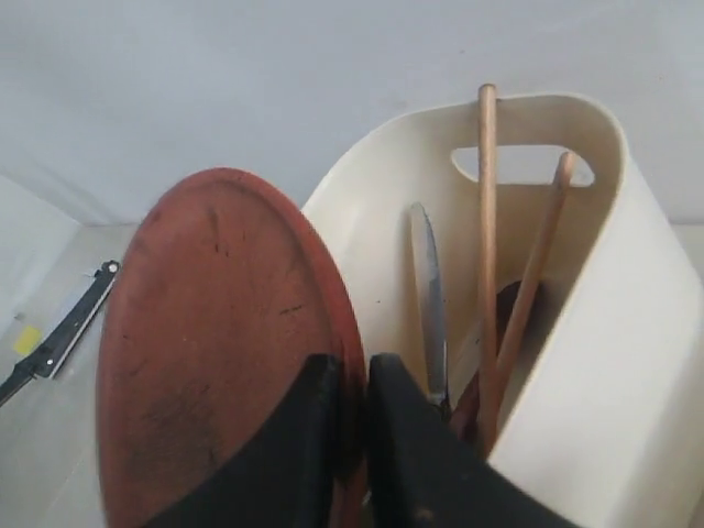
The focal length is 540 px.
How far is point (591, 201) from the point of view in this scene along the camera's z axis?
0.229 m

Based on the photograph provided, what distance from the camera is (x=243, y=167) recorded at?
589 mm

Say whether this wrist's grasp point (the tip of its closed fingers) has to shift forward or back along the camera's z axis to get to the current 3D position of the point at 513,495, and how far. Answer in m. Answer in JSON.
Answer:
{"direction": "back", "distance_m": 0.052}

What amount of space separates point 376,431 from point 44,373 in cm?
116.5

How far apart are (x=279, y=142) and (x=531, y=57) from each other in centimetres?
27.1

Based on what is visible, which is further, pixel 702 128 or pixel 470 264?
pixel 470 264

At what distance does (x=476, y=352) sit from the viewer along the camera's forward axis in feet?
1.106

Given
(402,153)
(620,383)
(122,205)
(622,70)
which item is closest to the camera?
(620,383)

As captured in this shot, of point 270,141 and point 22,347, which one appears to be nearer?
point 270,141

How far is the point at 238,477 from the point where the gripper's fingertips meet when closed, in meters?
0.052

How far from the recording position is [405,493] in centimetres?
6.8

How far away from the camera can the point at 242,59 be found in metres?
0.389

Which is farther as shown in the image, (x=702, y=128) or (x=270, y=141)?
(x=270, y=141)

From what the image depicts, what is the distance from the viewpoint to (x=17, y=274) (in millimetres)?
1531

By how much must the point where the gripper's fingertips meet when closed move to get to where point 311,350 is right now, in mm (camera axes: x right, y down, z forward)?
(-11, -8, 10)

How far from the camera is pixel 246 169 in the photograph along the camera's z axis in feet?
1.921

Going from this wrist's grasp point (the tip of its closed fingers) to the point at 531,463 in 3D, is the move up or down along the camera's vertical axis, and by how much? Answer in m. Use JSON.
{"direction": "down", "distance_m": 0.023}

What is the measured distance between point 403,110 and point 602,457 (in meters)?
0.236

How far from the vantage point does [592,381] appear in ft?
0.502

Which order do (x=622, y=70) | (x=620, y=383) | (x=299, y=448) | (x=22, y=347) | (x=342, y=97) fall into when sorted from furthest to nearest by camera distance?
(x=22, y=347), (x=342, y=97), (x=622, y=70), (x=620, y=383), (x=299, y=448)

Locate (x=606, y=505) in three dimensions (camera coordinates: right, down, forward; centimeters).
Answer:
(7.6, 7.8, 16.2)

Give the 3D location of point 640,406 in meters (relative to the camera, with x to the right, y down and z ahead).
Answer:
(0.091, 0.051, 0.171)

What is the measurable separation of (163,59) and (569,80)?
1.101 feet

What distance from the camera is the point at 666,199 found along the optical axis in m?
0.286

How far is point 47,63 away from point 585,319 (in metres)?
0.630

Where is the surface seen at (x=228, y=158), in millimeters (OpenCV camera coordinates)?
(-131, -90, 587)

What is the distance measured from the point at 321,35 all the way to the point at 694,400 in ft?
0.840
